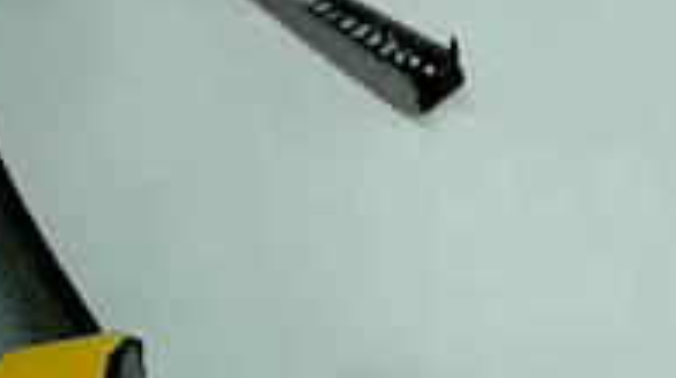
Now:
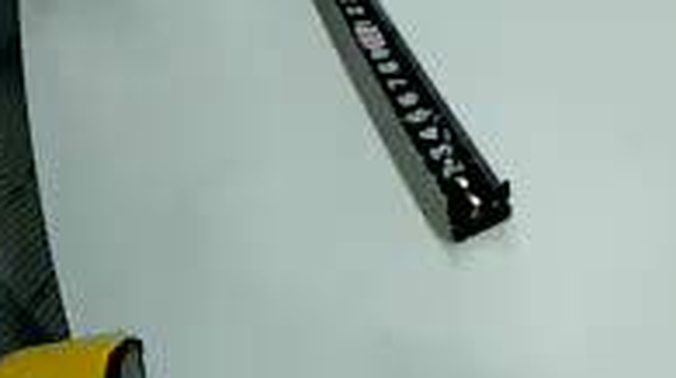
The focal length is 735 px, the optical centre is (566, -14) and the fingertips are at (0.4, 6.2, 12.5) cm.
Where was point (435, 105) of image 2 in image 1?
[372, 19]
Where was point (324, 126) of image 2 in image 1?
[276, 71]
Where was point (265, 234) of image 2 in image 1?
[247, 165]
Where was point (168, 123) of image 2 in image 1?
[131, 113]
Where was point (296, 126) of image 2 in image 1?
[251, 79]
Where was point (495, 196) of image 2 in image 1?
[446, 61]
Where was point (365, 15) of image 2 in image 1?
out of view
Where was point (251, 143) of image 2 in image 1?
[214, 104]
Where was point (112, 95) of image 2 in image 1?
[71, 116]
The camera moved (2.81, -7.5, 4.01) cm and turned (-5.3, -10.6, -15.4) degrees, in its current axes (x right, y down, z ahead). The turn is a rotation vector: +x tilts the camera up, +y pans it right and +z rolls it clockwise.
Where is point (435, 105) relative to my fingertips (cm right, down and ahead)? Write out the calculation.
Match in image 1: (372, 19)
Lens distortion: small
With the camera's turn undone = (372, 19) rotated by (5.3, 10.6, 15.4) degrees = (518, -82)
Disparity in y = -82 − 105 = -187 px
Pixels from centre = -82 − (-14) = -68 px
Depth = (focal length × move down − pixels from centre × move ahead) / disparity = (735 × (-7.5) − (-68) × 4.01) / (-187) = (-5512.5 − (-272.68)) / (-187) = -5239.82 / (-187) = 28.0 cm
Right of the camera = (x − centre x) × depth / focal length = (435 − 566) × 28.0 / 735 = -5.0 cm
Down from the camera = (y − centre y) × depth / focal length = (105 − (-14)) × 28.0 / 735 = 4.5 cm
From the fingertips = (right, down, depth) − fingertips = (-5.0, 4.5, 28.0) − (0.4, 6.2, 12.5) = (-5.4, -1.7, 15.5) cm
Is that point where the fingertips would close? no
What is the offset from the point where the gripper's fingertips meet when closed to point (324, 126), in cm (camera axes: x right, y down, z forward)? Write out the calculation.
Match in image 1: (276, 71)
Lens distortion: large, but it mostly cancels out here
With the camera's turn undone = (276, 71) rotated by (5.3, 10.6, 15.4) degrees = (421, -57)
Disparity in y = -57 − 126 = -183 px
Pixels from centre = -57 − (-14) = -43 px
Depth = (focal length × move down − pixels from centre × move ahead) / disparity = (735 × (-7.5) − (-43) × 4.01) / (-183) = (-5512.5 − (-172.43)) / (-183) = -5340.07 / (-183) = 29.2 cm
Right of the camera ≈ -10.1 cm
Down from the camera ≈ 5.8 cm
From the fingertips = (right, down, depth) − fingertips = (-10.1, 5.8, 29.2) − (0.4, 6.2, 12.5) = (-10.5, -0.4, 16.7) cm
Is that point where the fingertips would close? no
